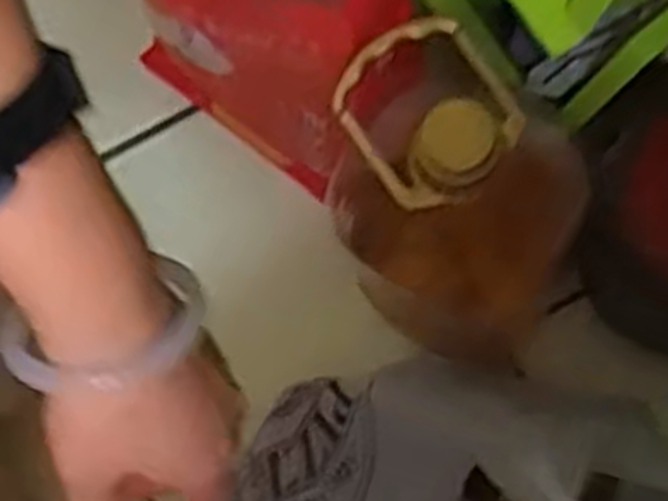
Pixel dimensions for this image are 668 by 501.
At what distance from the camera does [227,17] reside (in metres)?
0.729

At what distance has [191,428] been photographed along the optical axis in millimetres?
447

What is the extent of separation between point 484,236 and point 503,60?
5.28 inches

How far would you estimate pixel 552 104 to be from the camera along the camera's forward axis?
0.830 metres

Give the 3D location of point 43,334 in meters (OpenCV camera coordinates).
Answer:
(-0.097, 0.028, 0.410)

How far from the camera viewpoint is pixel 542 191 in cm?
80.4

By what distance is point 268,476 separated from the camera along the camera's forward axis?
0.846m

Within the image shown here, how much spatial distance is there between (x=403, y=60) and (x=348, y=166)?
0.143m

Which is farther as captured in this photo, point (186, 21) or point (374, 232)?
point (374, 232)

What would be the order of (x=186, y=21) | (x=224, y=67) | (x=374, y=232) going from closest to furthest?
(x=186, y=21) < (x=224, y=67) < (x=374, y=232)

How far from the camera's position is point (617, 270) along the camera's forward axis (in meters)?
0.868

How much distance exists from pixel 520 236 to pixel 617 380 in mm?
178

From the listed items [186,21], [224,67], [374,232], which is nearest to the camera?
[186,21]

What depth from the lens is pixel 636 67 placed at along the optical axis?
77.5cm

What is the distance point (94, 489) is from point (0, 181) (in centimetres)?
13.4

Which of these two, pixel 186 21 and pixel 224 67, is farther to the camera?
pixel 224 67

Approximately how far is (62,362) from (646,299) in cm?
55.3

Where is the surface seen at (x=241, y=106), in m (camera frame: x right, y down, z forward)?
(-0.072, -0.113, 0.929)

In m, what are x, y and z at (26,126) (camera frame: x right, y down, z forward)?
(-0.093, -0.038, 0.368)

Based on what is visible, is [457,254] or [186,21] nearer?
[186,21]

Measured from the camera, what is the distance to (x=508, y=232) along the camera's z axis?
0.864 m

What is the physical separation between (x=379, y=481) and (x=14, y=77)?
20.04 inches

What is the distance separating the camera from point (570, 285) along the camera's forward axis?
949 mm
